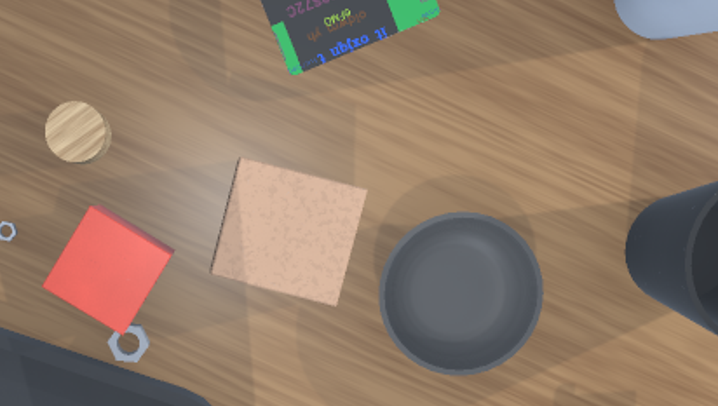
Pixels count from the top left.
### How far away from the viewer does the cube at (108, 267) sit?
~16.4 inches

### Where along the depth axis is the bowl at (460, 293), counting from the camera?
~19.3 inches

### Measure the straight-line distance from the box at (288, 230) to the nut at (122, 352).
~4.5 inches

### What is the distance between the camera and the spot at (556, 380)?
~19.8 inches

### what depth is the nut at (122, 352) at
~17.9 inches

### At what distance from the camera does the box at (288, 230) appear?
~17.1 inches

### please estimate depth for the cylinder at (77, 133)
~17.0 inches

